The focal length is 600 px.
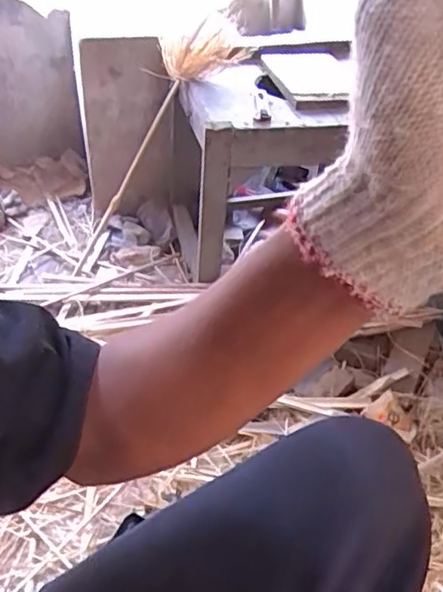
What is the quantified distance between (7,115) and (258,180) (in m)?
0.832

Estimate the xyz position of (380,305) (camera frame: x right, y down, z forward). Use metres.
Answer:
(0.056, 0.003, 0.210)

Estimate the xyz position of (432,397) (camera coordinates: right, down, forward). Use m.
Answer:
(0.399, 0.191, 1.138)

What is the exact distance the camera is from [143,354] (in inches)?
11.73

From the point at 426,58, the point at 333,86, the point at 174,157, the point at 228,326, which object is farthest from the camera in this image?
the point at 174,157

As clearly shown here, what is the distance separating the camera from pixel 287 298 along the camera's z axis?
23.3 centimetres

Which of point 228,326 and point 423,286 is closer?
point 423,286

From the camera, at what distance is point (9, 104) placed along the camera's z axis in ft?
6.203

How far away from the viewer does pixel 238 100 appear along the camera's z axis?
4.018 ft

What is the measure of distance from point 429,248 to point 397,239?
1.1 cm

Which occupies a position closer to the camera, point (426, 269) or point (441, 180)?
point (441, 180)

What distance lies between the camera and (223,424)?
0.280m

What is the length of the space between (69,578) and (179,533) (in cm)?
8.5

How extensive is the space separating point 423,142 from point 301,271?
7.4 cm

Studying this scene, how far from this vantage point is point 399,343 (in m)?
1.262

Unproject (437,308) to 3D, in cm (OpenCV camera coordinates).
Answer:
(44.8, 2.5, 124.2)

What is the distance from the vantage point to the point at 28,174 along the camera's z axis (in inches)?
76.10

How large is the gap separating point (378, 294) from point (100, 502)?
811mm

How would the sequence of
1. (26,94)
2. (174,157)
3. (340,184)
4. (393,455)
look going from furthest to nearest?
(26,94), (174,157), (393,455), (340,184)

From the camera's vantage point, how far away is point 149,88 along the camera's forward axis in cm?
143.4

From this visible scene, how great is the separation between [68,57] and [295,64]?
814 millimetres

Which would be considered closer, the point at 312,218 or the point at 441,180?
the point at 441,180

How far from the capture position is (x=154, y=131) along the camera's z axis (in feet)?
4.988
